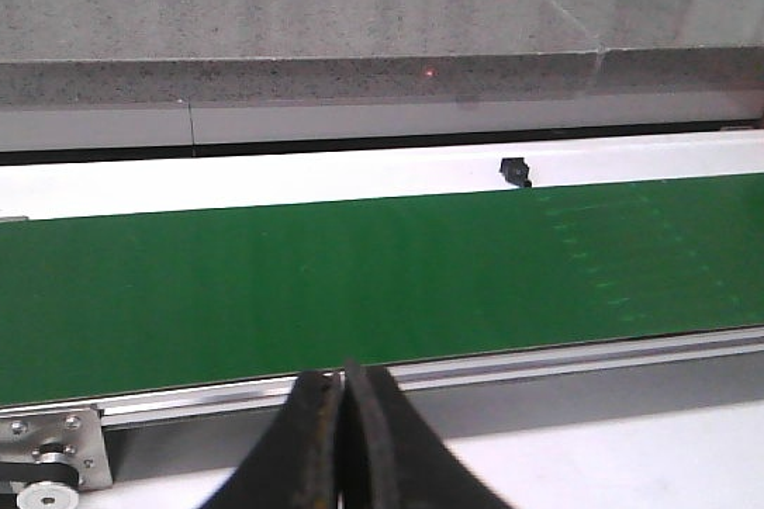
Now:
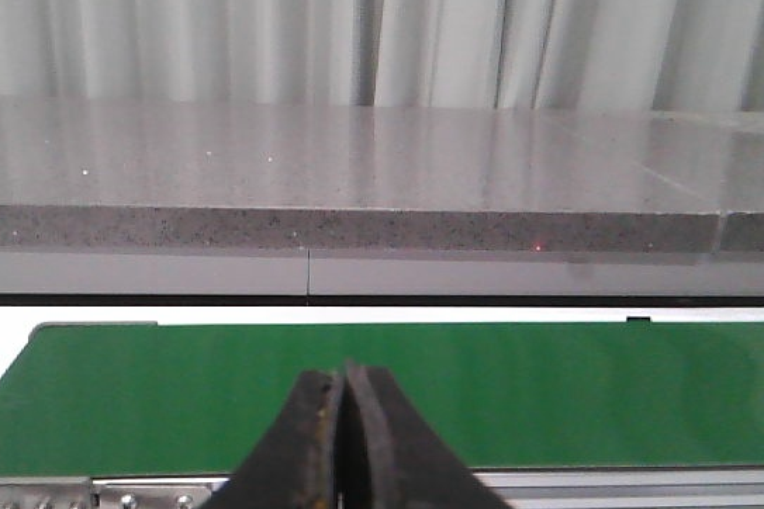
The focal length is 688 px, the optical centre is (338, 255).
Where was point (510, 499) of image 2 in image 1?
hidden
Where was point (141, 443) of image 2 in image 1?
[24, 366]
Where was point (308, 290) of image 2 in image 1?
[194, 139]
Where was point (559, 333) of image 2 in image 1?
[430, 206]
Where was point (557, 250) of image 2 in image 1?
[442, 94]
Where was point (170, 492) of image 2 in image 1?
[59, 415]
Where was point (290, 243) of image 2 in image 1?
[167, 97]
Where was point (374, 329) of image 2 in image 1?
[254, 212]
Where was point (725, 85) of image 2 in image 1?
out of view
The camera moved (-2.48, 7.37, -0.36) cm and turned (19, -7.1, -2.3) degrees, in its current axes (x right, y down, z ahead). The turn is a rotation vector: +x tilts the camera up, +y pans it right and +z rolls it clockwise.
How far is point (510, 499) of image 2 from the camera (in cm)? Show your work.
In image 1: hidden, so can't triangulate
Depth: about 32.3 cm
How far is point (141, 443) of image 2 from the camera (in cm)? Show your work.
In image 1: (24, 366)
Lens distortion: small
With the camera's turn undone = (24, 366) rotated by (-19, 7.1, 2.3) degrees = (85, 598)
Disparity in y = 598 - 443 = 155 px
Pixels from centre = 598 - 255 = 343 px
Depth = (focal length * move down - pixels from centre * move ahead) / disparity = (688 * 7.37 - 343 * (-0.36)) / 155 = (5070.56 - (-123.48)) / 155 = 5194.04 / 155 = 33.5 cm
